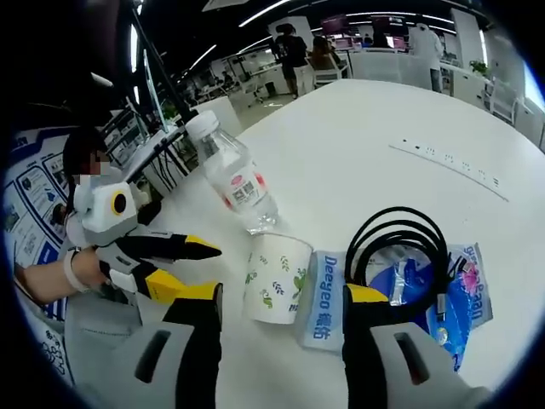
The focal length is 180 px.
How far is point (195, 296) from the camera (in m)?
0.081
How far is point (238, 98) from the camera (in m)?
3.713
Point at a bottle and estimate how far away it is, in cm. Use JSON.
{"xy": [226, 161], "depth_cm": 16.8}
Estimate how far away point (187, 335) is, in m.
0.048
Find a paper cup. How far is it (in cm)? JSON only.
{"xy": [278, 260], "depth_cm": 15.3}
